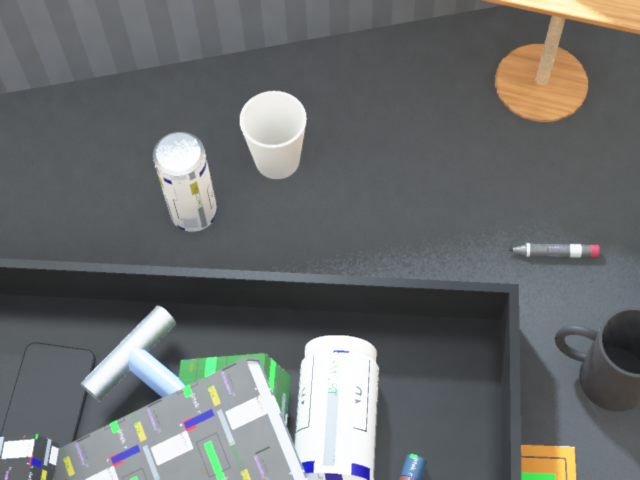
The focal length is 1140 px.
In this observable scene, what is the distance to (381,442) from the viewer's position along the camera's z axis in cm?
116.1

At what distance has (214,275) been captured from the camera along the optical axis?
1.170m

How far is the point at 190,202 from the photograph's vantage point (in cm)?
121.4

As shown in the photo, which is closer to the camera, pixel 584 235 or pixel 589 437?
pixel 589 437

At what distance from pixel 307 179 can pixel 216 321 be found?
0.662 ft

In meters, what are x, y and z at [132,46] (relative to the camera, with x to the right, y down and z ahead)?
(-0.220, -0.227, 1.338)

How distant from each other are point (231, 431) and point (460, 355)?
29.5cm

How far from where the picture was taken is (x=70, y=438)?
1162 millimetres

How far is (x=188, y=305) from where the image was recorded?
48.57 inches

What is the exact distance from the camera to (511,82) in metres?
1.350

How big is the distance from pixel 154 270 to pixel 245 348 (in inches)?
5.09

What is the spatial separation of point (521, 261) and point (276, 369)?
1.019ft

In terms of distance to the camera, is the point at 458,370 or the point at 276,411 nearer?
the point at 276,411

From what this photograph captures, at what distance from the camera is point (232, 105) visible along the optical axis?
1.354 metres

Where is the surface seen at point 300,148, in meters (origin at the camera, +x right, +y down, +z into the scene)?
(-0.022, -0.102, 1.272)

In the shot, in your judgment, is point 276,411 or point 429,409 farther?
point 429,409

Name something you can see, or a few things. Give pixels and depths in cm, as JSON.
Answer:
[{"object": "mug", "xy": [599, 369], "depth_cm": 111.6}, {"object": "cup", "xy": [274, 128], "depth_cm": 130.4}]

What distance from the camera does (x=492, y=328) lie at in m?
1.214
